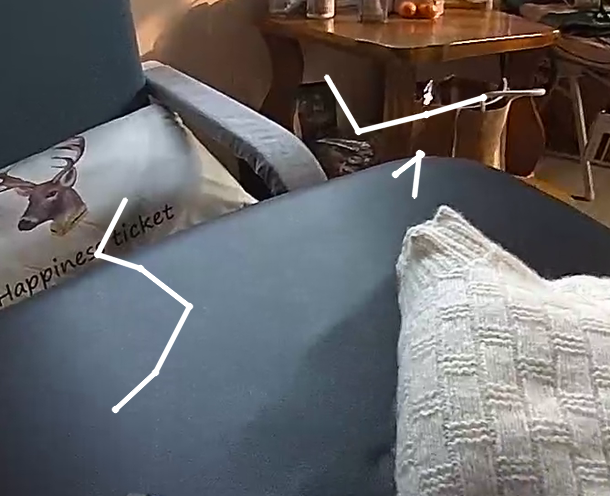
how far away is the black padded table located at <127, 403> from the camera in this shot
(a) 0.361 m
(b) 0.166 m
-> a
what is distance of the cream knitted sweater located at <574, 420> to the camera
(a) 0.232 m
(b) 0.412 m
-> a
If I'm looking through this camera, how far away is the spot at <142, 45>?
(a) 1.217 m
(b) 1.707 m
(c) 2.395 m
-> a
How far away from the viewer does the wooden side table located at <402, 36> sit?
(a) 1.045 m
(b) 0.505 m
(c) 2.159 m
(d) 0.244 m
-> a
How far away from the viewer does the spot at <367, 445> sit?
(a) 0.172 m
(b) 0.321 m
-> b
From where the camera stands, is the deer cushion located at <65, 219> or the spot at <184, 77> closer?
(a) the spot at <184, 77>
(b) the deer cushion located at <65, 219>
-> b
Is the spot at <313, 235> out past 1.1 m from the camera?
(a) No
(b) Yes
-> a
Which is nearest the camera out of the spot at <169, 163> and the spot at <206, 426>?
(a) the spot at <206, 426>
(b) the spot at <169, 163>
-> a
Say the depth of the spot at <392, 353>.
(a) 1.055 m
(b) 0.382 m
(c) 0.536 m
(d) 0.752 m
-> b
